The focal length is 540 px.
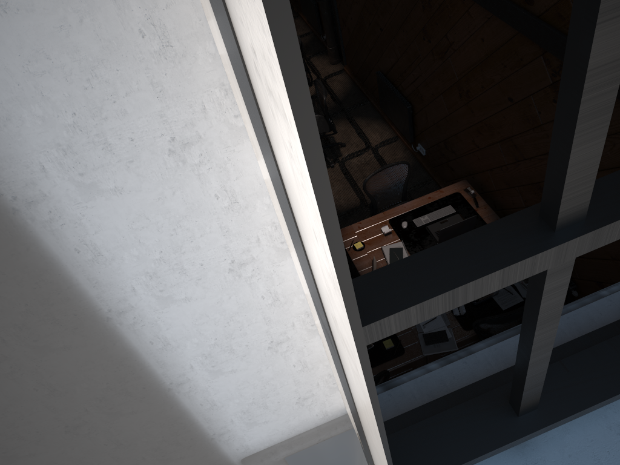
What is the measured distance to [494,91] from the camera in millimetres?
4802

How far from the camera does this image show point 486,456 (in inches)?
58.8

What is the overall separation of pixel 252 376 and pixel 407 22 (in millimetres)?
5454

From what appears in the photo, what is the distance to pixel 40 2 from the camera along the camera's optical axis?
0.76 meters

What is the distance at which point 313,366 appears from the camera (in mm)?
1638

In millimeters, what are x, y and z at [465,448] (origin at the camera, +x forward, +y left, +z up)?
(1495, -432, -603)

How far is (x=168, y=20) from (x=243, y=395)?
3.73ft

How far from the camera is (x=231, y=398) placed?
1611 millimetres

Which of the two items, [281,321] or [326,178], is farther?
[281,321]

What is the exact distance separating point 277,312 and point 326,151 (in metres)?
6.63

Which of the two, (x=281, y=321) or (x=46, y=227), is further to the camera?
(x=281, y=321)

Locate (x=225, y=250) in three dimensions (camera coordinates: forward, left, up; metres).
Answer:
(1.20, 0.19, -0.04)

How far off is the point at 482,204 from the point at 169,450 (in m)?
4.62

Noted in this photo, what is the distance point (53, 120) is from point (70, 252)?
0.30 meters

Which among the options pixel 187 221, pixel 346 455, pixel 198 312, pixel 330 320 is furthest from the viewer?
pixel 346 455

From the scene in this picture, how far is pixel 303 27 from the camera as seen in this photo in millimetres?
10583

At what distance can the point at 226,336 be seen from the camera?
1403 mm

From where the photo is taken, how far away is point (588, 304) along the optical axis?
2024 millimetres

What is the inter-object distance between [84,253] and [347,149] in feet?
22.7

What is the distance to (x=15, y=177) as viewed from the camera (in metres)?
0.92

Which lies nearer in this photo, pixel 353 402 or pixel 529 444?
pixel 353 402

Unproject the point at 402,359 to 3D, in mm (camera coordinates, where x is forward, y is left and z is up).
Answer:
(4621, -800, -1097)

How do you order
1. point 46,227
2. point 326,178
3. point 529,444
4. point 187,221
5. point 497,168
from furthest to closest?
1. point 497,168
2. point 529,444
3. point 187,221
4. point 46,227
5. point 326,178
